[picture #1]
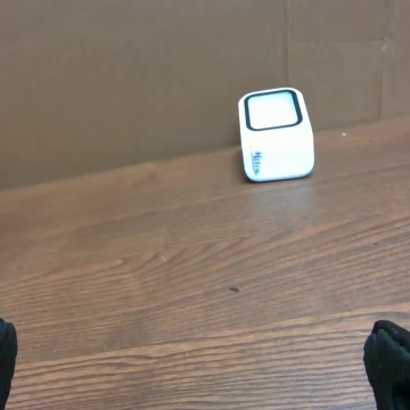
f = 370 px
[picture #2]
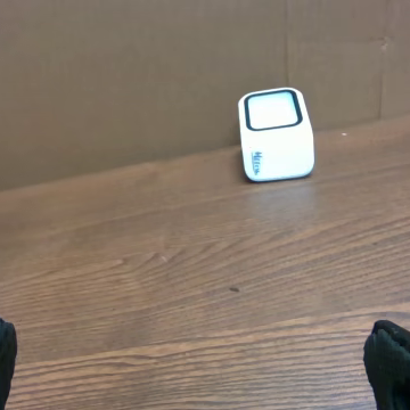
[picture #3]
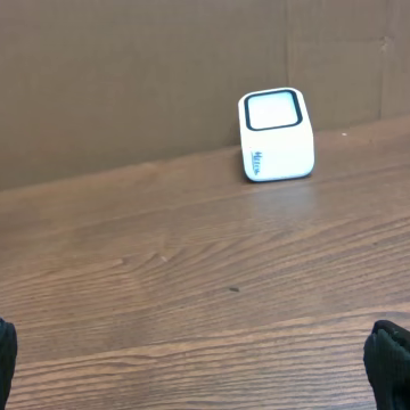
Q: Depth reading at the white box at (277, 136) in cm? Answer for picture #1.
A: 47.1 centimeters
